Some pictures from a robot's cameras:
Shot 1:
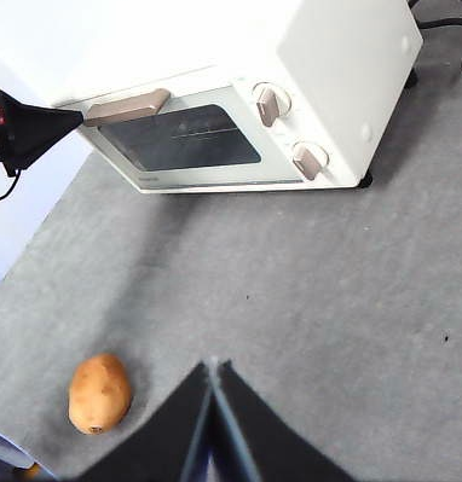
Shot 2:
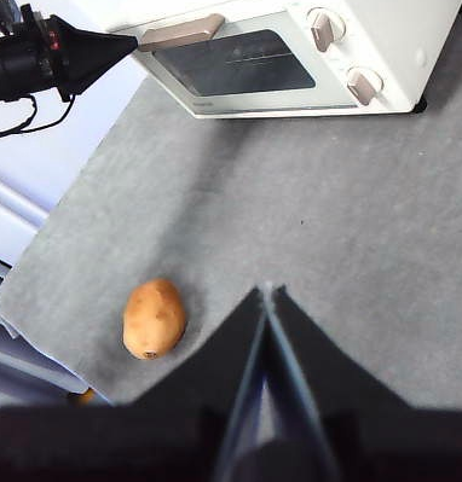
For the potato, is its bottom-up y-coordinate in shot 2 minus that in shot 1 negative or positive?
Positive.
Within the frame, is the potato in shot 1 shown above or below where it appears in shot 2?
Below.
